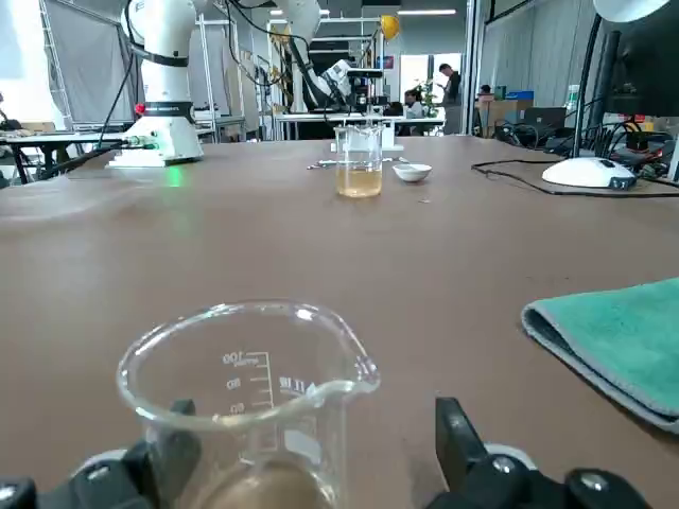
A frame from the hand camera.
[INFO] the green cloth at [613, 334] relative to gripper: 6.1 in right, then 0.2 in up, then 2.6 in forward
